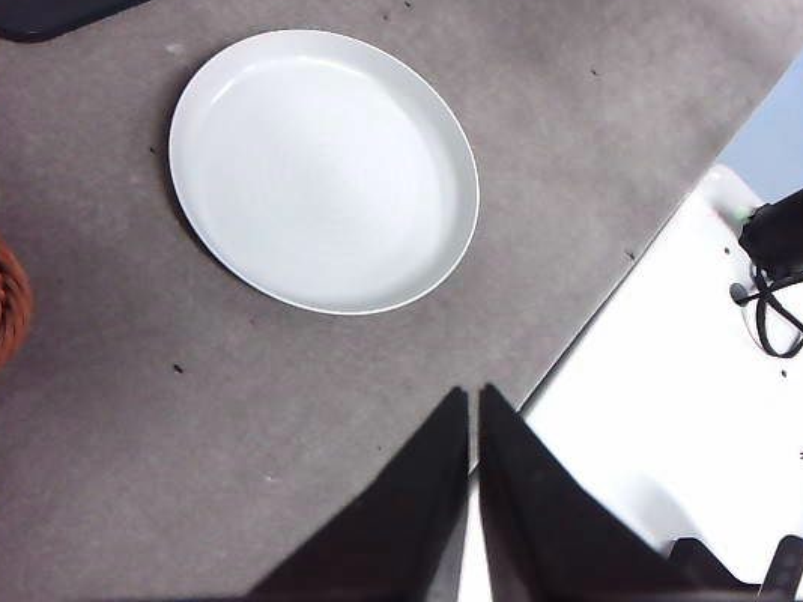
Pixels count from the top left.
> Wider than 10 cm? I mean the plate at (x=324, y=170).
yes
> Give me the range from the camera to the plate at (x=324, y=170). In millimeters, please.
420 mm
